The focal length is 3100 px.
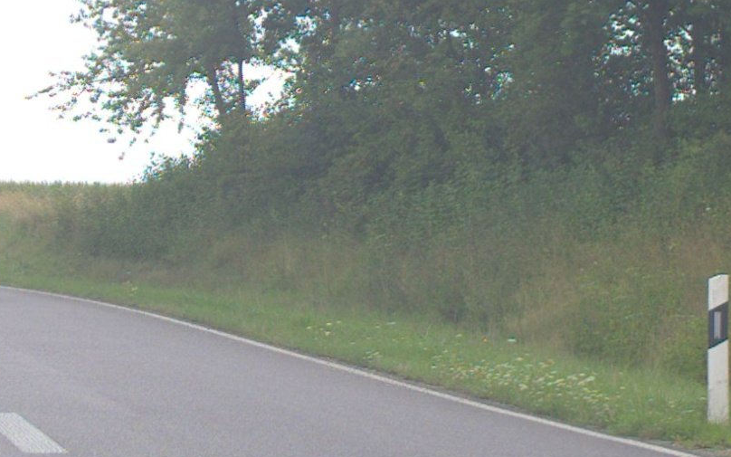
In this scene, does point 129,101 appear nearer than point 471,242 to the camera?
No

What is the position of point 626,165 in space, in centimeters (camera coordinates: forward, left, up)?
(4320, -360, 87)

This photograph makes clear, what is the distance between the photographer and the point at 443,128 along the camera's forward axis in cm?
5013

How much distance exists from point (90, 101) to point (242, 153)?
7610mm

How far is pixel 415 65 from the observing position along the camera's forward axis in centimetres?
5042

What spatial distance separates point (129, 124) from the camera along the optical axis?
198ft

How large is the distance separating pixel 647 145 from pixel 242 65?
14.9 meters

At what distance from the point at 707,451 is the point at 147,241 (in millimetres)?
37888

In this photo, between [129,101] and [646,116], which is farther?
[129,101]

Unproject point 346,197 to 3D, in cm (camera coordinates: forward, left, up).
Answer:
(5248, 32, 52)

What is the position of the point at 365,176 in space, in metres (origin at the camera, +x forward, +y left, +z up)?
(51.16, 0.00, 0.84)

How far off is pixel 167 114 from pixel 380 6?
9812mm

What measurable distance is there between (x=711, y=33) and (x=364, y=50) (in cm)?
1210

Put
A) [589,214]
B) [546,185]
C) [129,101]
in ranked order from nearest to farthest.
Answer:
[589,214]
[546,185]
[129,101]

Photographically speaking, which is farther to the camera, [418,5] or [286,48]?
[286,48]

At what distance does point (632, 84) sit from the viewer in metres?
45.5

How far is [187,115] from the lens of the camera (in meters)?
61.7

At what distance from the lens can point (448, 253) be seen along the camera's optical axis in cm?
4369

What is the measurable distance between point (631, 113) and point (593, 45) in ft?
5.79

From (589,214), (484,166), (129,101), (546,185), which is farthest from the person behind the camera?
(129,101)

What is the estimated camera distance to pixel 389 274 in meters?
45.2

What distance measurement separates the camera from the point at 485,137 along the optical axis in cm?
4856

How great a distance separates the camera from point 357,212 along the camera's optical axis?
4818 centimetres
